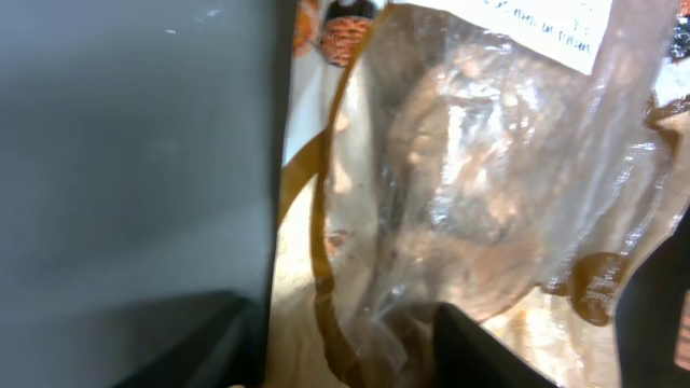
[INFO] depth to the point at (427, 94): 0.088 m
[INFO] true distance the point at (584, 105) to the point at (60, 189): 0.142 m
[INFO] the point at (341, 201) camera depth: 0.086 m
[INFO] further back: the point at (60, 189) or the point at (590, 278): the point at (590, 278)
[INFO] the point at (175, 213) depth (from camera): 0.088 m
